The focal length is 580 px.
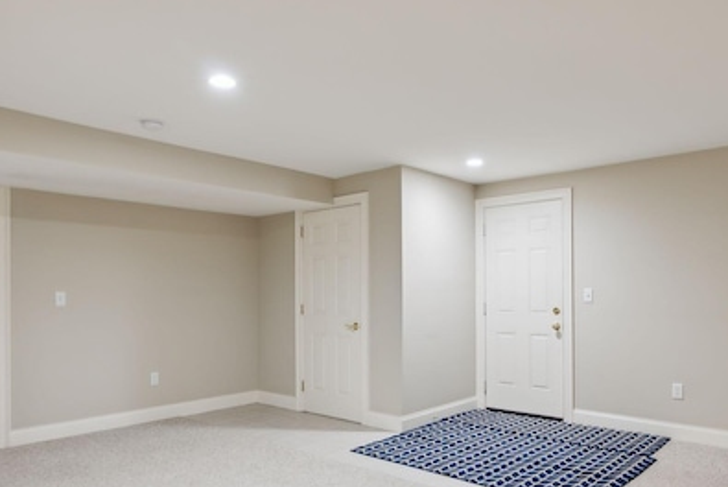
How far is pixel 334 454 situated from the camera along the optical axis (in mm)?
4069

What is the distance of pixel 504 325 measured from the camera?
5417mm

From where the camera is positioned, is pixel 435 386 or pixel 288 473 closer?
pixel 288 473

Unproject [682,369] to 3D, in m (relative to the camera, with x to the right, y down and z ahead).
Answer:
(2.50, 0.99, 4.36)

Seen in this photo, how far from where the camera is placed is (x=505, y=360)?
5381 millimetres

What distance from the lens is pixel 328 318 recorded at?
17.8ft

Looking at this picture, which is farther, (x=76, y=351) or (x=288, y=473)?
(x=76, y=351)

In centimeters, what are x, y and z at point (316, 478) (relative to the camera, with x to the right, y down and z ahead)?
(-30, 149, 354)

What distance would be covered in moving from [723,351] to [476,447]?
1995 mm

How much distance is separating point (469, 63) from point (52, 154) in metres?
2.58

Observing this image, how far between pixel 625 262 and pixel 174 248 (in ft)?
13.3

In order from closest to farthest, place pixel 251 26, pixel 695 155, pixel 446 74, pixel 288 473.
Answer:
pixel 251 26, pixel 446 74, pixel 288 473, pixel 695 155

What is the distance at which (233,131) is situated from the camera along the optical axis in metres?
3.97

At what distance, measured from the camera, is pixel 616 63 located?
9.29 ft

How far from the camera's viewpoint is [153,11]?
2.39 meters

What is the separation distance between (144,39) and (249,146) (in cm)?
174

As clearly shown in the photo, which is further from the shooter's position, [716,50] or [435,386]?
[435,386]

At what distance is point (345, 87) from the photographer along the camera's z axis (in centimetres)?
317

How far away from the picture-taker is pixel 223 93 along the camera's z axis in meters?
3.24

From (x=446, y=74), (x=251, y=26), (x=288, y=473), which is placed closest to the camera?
(x=251, y=26)

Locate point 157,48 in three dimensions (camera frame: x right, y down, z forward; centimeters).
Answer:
(-92, -86, 271)

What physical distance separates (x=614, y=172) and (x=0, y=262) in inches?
194

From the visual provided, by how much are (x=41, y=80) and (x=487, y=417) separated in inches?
166
